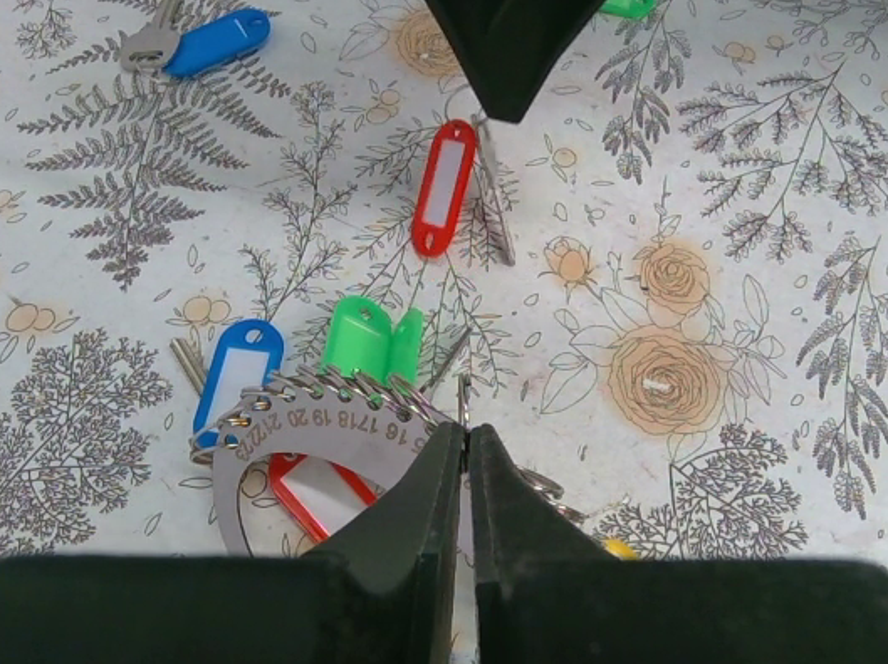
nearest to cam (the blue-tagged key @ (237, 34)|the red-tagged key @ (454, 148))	The red-tagged key.
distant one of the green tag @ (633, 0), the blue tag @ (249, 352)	The green tag.
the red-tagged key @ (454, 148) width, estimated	1.5 cm.
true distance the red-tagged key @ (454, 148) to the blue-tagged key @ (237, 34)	11.5 cm.
